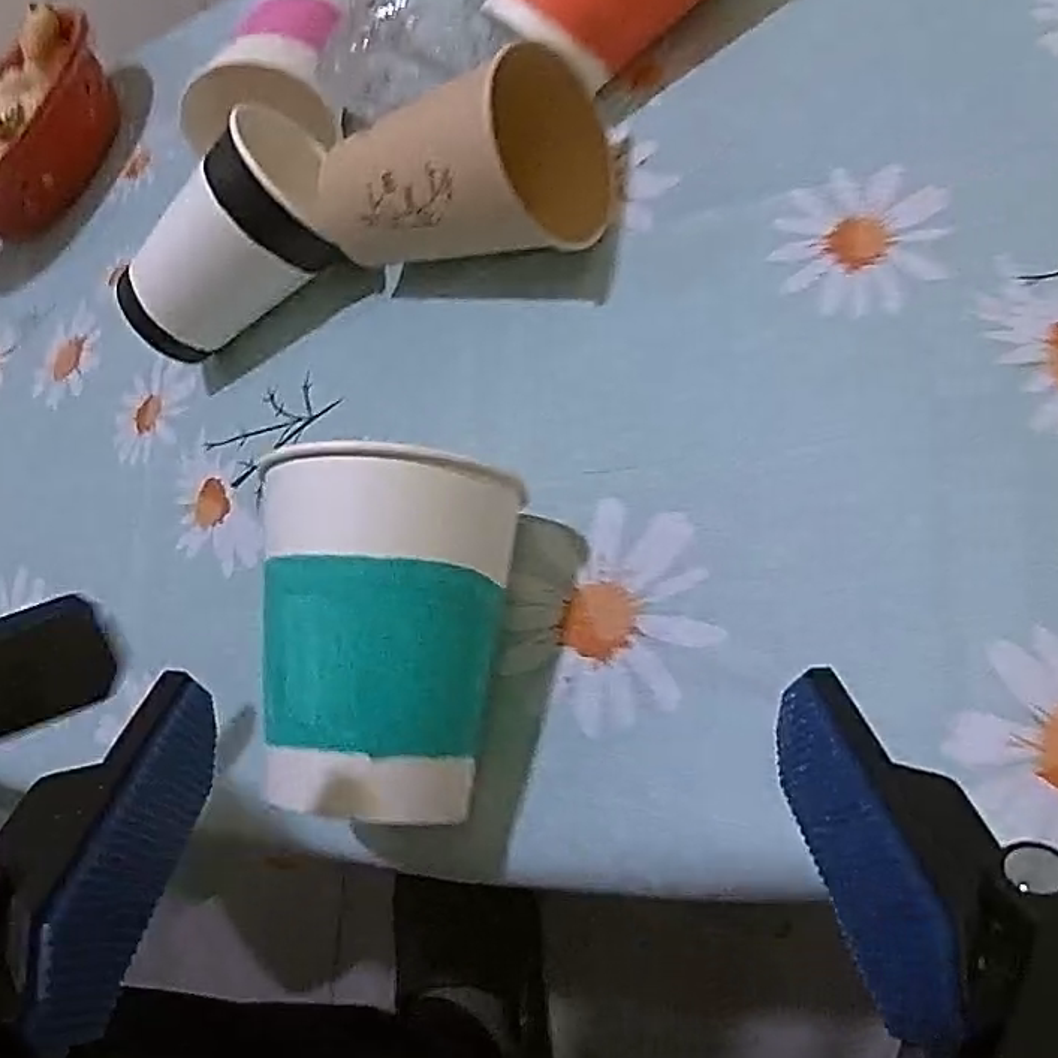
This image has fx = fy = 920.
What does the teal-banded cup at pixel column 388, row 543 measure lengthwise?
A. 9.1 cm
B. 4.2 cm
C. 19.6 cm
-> A. 9.1 cm
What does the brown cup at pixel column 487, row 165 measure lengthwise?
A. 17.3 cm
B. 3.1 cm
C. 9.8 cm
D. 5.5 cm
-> C. 9.8 cm
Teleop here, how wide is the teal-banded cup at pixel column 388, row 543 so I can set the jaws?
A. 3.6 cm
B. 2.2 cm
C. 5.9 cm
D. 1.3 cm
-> C. 5.9 cm
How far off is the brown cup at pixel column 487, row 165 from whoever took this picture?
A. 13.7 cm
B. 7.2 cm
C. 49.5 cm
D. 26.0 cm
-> D. 26.0 cm
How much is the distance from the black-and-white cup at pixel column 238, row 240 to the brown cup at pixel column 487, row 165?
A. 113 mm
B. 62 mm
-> A. 113 mm
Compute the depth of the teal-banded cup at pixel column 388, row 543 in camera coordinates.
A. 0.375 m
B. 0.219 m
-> B. 0.219 m
